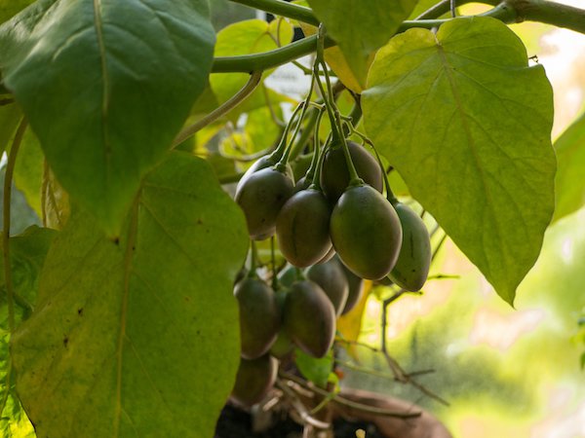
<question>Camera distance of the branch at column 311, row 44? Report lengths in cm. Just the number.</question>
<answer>66.7</answer>
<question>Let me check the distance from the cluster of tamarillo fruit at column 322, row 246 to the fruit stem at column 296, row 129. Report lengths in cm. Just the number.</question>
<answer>12.4</answer>
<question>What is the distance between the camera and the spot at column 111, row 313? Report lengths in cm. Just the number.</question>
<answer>64.5</answer>
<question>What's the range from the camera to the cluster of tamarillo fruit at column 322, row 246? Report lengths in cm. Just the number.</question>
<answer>65.6</answer>
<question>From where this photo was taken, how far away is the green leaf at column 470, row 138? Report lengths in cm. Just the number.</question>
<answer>66.7</answer>
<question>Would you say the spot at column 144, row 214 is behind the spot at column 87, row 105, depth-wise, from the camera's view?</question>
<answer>yes</answer>
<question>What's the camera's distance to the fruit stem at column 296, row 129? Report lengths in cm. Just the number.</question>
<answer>75.0</answer>
